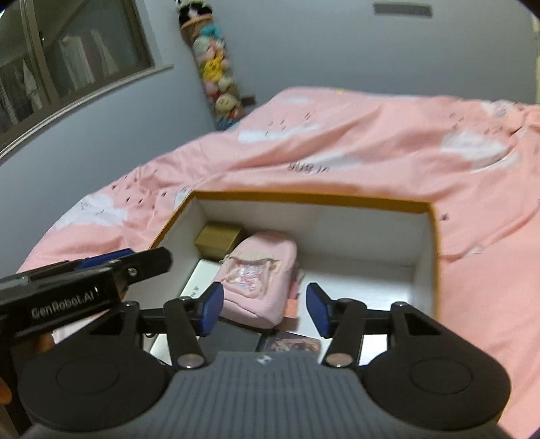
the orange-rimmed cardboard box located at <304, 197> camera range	27.2 centimetres
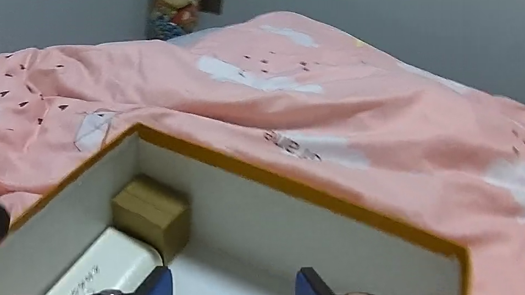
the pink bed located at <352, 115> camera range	59.9 centimetres
